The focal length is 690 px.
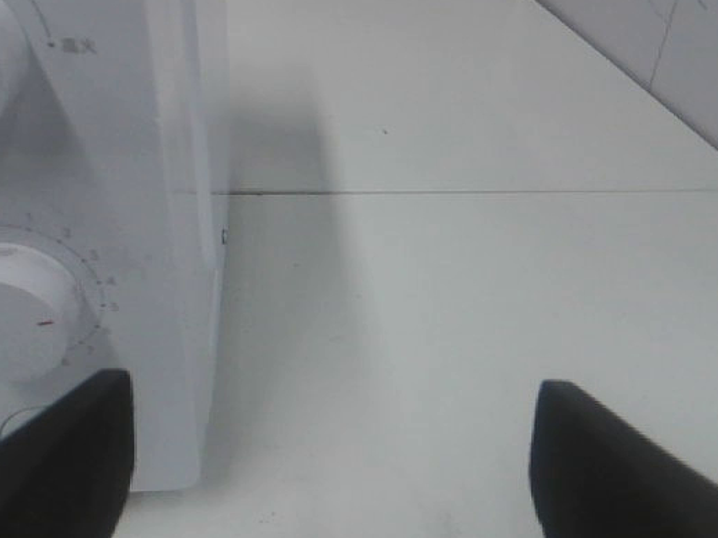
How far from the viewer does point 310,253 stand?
0.41 m

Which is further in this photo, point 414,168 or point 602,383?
point 414,168

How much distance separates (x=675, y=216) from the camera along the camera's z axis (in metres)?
0.48

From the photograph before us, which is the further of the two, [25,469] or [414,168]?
[414,168]

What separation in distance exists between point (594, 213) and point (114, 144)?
14.85 inches

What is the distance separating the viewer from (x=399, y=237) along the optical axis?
0.43m

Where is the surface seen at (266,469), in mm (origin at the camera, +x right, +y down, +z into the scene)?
(-38, 81, 284)

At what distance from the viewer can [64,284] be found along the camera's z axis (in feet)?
0.62

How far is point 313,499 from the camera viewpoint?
0.28 metres

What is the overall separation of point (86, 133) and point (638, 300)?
33.2cm

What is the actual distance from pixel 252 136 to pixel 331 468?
30.2 cm

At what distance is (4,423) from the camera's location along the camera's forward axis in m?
0.22

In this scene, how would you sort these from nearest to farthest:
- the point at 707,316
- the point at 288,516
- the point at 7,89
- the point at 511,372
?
the point at 7,89 → the point at 288,516 → the point at 511,372 → the point at 707,316

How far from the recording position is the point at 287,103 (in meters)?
0.57

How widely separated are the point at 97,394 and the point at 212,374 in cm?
19.4

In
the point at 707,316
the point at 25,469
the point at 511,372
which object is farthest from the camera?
the point at 707,316

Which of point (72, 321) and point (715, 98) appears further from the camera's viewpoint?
point (715, 98)

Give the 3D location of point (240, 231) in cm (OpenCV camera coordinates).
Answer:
(-7.3, -2.3, 42.0)

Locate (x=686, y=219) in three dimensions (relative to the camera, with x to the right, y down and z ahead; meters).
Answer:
(0.224, -0.034, 0.482)

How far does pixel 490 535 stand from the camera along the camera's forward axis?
271 millimetres

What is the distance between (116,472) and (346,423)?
206 millimetres

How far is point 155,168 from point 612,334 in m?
0.28

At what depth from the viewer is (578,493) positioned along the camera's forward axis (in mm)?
107
